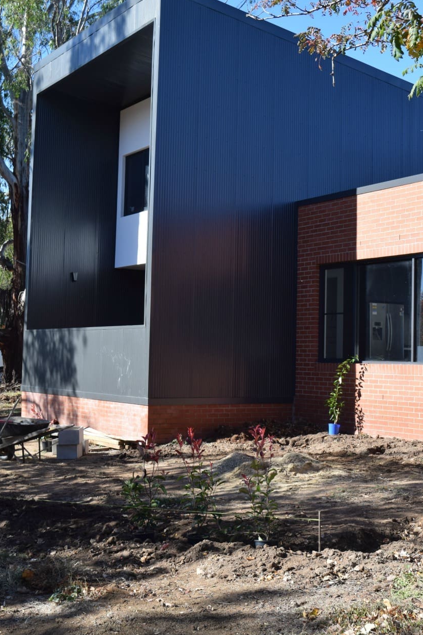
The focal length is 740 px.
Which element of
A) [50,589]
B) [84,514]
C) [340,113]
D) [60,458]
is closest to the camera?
[50,589]

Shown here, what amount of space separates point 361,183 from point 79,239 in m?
6.46

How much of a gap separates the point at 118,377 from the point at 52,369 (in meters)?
2.94

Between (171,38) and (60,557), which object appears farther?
(171,38)

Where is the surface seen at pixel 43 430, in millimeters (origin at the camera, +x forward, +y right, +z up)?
(11676, -2633, -1774)

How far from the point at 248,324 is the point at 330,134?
4.68m

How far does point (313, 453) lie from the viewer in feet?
36.8

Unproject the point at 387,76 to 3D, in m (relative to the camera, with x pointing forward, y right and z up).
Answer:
(16.96, 4.07, 5.57)

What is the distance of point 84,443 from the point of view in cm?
1276

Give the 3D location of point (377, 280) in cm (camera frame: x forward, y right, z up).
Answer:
(1295, 292, 66)

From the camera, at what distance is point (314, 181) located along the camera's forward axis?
15.1 meters

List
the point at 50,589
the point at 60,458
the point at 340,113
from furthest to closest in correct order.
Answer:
the point at 340,113, the point at 60,458, the point at 50,589

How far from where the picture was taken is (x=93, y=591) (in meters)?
5.19

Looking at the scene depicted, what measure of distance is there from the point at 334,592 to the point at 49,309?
1268 cm

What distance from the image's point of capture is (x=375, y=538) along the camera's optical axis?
6240 mm

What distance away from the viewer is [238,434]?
42.2 feet

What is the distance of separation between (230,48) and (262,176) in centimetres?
246

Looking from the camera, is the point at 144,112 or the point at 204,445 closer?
the point at 204,445

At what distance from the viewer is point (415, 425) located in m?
11.9

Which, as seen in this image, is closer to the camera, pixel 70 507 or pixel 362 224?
pixel 70 507

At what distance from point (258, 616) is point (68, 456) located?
7801 mm

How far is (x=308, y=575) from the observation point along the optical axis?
5283mm

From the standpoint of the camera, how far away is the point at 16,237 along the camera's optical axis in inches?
942
